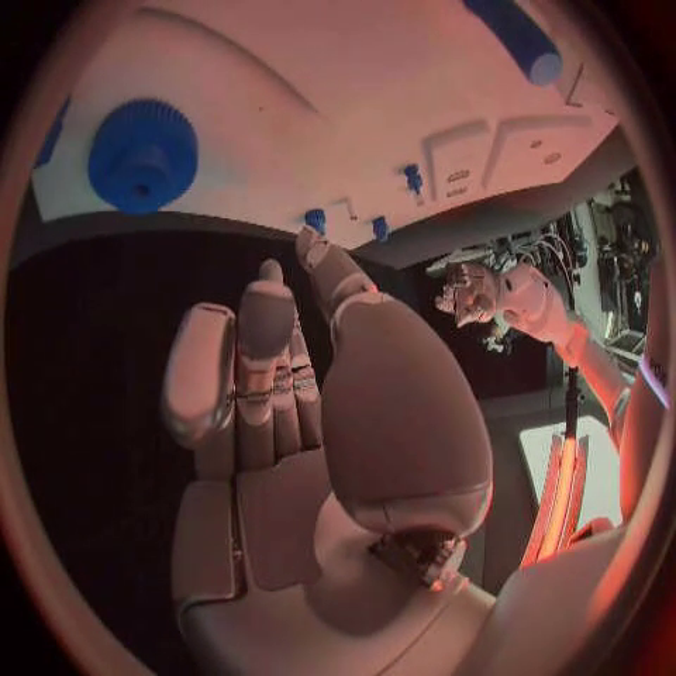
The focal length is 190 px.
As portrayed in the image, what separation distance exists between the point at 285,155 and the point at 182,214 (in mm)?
90

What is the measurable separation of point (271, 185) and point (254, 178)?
1.6cm

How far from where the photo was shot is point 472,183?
15.5 centimetres

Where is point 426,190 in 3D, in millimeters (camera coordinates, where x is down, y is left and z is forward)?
(-136, -106, 178)

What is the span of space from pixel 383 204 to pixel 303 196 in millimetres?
103

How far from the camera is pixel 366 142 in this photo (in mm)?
104

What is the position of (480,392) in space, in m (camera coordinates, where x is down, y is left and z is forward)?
(0.659, -2.254, 2.341)

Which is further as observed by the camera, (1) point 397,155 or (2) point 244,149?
(1) point 397,155

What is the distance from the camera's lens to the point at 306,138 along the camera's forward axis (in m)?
0.091

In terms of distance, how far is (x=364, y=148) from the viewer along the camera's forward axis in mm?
110

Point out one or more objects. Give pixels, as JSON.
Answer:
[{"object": "blue gear", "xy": [140, 154]}]

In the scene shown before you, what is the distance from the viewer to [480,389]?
2.337m

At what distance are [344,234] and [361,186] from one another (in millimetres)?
103

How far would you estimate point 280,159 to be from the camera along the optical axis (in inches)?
4.02

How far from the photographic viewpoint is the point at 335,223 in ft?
0.722

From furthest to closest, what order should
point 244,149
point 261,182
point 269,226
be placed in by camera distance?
point 269,226 → point 261,182 → point 244,149

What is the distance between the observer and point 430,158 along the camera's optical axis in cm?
12.2

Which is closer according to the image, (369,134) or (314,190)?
(369,134)
